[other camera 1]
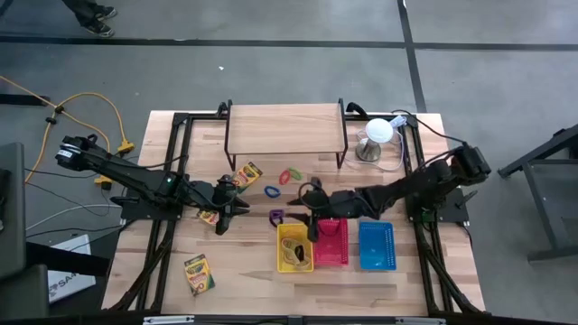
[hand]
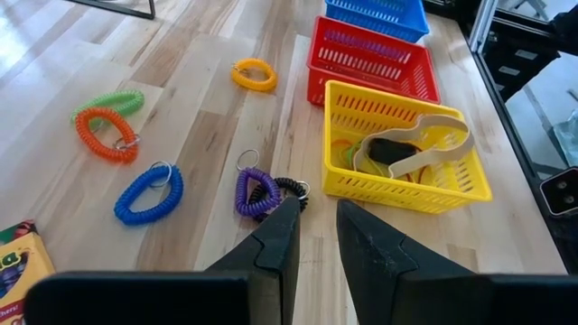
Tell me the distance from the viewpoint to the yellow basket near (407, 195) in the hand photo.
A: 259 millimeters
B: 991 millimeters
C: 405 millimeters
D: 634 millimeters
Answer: A
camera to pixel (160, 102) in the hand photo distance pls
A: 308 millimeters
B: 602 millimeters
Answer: A
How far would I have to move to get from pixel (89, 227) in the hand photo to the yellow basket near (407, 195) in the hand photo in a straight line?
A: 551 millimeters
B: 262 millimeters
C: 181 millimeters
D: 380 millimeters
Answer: B
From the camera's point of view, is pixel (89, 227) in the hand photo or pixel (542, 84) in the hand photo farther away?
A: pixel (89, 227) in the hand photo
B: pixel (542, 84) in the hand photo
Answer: B
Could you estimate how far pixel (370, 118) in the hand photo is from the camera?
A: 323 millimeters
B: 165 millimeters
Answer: A
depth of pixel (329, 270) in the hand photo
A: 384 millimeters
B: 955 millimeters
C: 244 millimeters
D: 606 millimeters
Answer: C
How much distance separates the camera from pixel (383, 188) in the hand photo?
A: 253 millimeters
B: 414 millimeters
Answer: A
